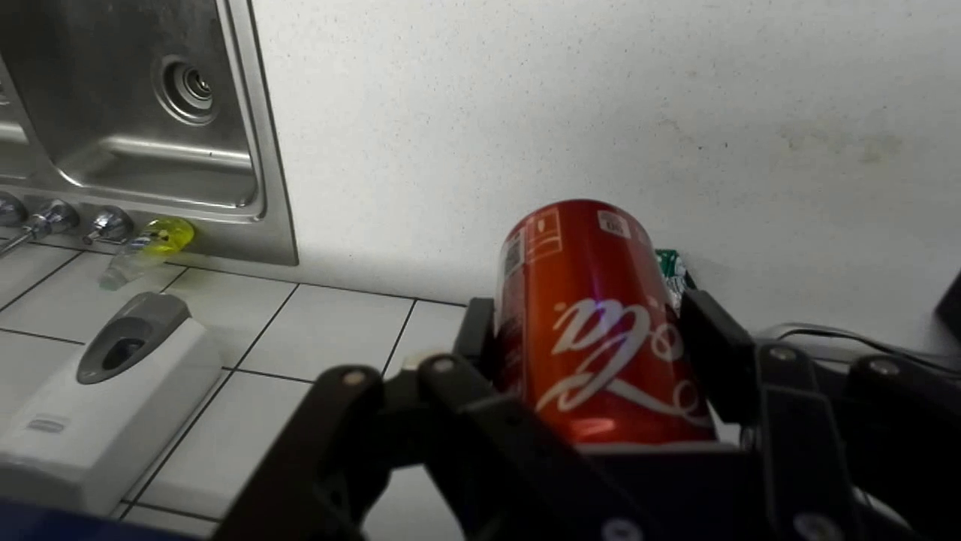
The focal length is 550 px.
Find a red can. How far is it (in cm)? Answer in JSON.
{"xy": [595, 369], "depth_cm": 12.8}
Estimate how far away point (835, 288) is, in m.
0.76
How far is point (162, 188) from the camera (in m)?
0.90
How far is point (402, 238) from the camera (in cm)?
83.8
